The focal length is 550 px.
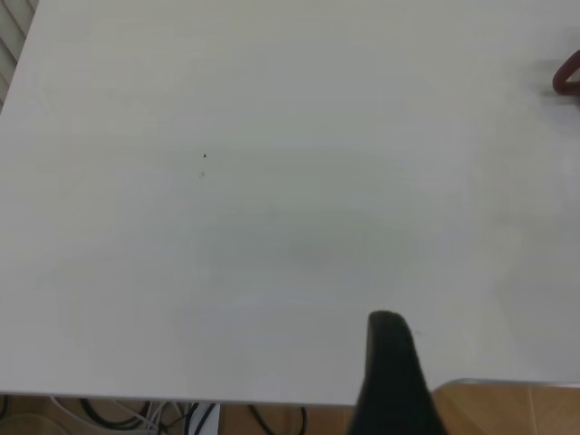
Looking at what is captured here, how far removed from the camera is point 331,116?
0.587m

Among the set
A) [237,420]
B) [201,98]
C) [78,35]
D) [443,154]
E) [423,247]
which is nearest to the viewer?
[423,247]

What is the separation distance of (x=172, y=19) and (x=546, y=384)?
0.545 m

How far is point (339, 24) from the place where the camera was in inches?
25.30

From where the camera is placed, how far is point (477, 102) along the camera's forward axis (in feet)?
1.936

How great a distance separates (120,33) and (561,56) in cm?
49.5

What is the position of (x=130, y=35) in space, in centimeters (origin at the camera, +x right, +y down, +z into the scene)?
(-19.0, -21.6, 64.2)

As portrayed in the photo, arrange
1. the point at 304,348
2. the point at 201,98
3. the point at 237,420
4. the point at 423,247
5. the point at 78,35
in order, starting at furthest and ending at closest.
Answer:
the point at 237,420, the point at 78,35, the point at 201,98, the point at 423,247, the point at 304,348

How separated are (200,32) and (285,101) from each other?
0.140 meters

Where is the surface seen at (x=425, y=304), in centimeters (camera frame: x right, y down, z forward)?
(11.5, 7.1, 49.5)

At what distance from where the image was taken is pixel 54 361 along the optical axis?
1.574 ft

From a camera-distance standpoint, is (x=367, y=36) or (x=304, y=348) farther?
(x=367, y=36)

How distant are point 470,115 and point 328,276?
23.5 centimetres

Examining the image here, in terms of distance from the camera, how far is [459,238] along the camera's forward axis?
52.1cm

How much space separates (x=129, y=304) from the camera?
500mm

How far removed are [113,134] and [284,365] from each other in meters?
0.300

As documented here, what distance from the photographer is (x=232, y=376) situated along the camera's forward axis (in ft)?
1.545

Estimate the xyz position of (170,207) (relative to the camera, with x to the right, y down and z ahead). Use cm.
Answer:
(-12.2, -1.7, 54.3)

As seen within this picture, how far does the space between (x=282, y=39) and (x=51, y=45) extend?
263 mm

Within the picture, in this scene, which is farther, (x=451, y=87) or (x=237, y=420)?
(x=237, y=420)

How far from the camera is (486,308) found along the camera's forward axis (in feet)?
1.614

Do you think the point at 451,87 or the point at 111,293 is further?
the point at 451,87

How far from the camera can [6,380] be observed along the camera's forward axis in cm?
47.4
